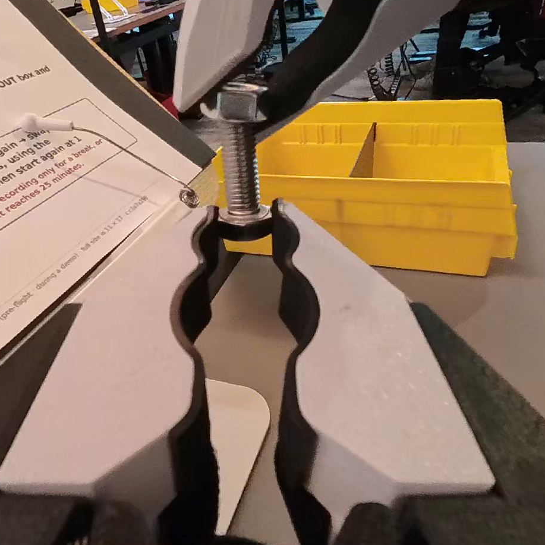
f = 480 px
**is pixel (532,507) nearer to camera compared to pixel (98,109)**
yep

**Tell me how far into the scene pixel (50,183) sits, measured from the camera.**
23.1 cm

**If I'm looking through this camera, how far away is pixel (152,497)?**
7.0 cm

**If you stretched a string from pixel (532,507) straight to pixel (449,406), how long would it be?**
1.7 cm

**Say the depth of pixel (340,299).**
9.6 cm

